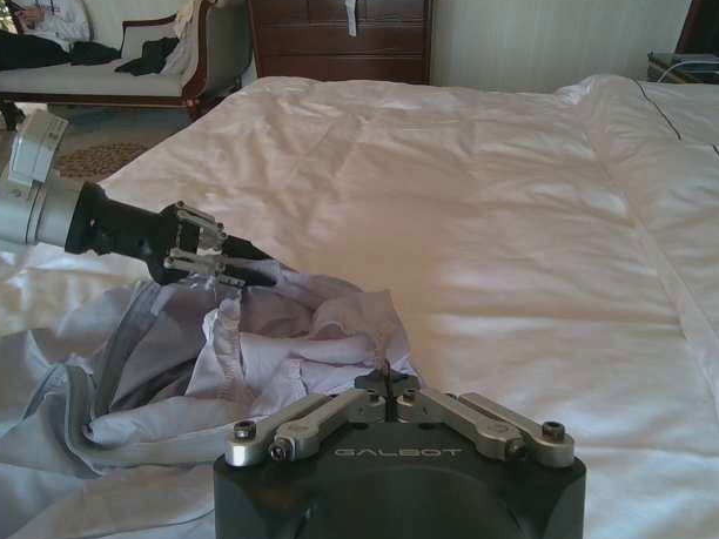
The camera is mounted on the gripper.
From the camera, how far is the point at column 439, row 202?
831 millimeters.
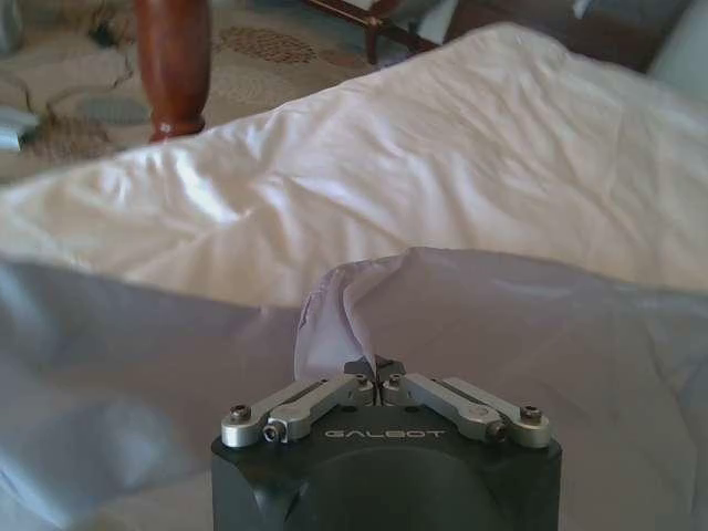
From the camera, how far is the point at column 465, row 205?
473 millimeters.
